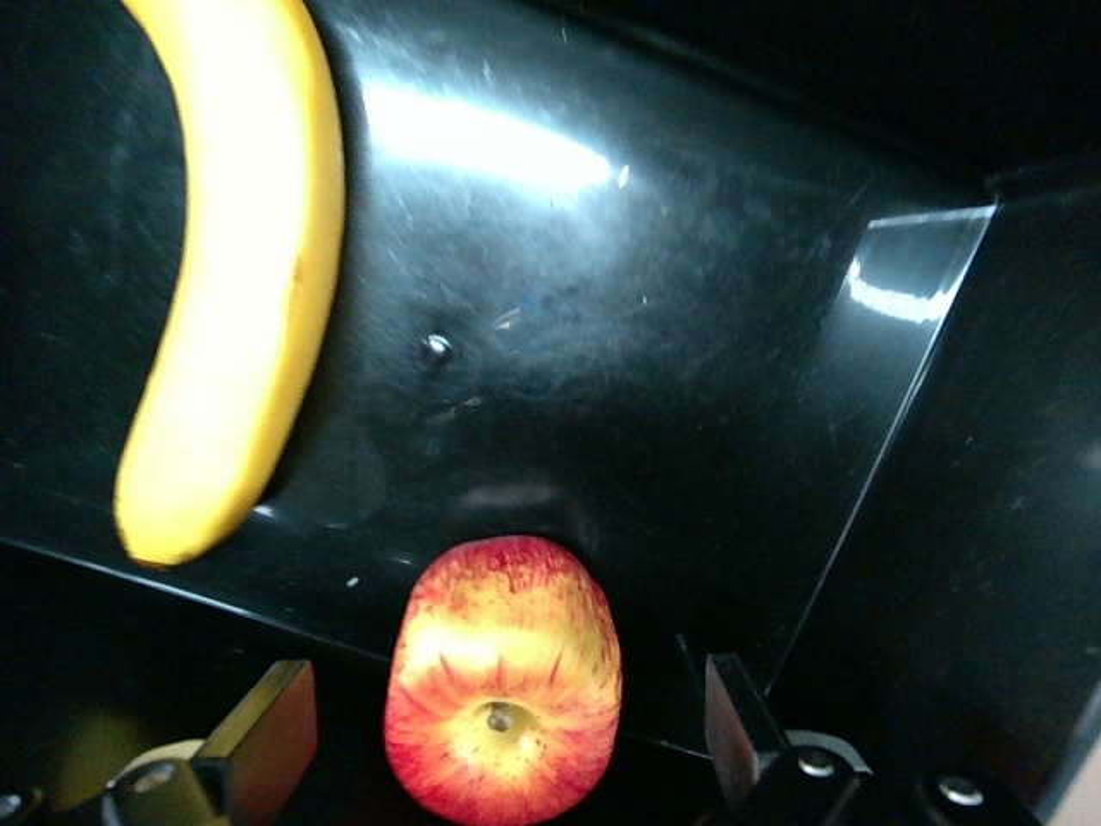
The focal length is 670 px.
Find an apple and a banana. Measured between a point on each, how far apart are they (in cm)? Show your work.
Apple: pixel (506, 671), depth: about 16.7 cm
Banana: pixel (246, 67), depth: about 16.3 cm
Gap across the image: about 16.3 cm
Depth gap = 16.7 - 16.3 = 0.4 cm
Distance = sqrt(gap across the image^2 + depth gap^2) = sqrt(16.3^2 + 0.4^2) = 16.3 cm
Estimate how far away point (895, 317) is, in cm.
21.4
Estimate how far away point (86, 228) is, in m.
0.20
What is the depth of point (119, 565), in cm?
22.8
